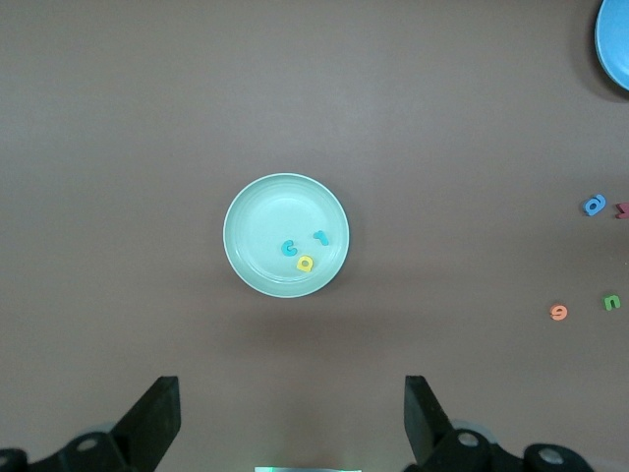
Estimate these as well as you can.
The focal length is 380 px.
**Question:** What's the actual width across the green plate at [280, 208]?
**Answer:** ~198mm

